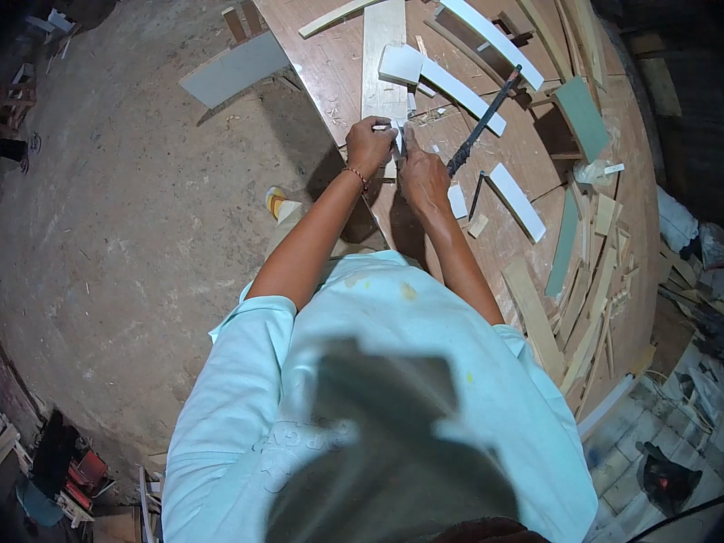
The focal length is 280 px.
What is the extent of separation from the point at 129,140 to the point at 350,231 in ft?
4.253

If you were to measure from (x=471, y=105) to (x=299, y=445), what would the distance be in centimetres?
57.2

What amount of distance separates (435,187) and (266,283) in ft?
0.753

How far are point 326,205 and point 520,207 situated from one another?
42.1 centimetres

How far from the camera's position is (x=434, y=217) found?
325 millimetres

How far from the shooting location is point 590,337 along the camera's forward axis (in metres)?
0.683

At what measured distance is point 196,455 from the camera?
0.125 meters

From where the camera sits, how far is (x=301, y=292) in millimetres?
293

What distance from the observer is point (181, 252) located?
113.8cm

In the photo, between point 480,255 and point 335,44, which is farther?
point 480,255

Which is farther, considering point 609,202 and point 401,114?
point 609,202

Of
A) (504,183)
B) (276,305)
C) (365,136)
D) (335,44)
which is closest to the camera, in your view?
(276,305)

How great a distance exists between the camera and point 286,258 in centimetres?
28.9

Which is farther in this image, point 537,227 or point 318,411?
point 537,227

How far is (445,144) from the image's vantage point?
466 mm

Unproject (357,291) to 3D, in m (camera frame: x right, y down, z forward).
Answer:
(-0.004, 0.020, 0.281)

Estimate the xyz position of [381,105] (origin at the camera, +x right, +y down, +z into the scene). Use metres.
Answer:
(0.033, -0.284, 0.414)

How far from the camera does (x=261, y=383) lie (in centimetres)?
18.6

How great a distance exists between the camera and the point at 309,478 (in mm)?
129

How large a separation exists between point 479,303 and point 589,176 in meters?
0.518

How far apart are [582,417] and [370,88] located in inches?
59.46

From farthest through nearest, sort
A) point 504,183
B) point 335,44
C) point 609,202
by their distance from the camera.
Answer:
point 609,202
point 504,183
point 335,44

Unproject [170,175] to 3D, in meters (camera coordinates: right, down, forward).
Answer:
(-0.915, -0.466, 1.045)
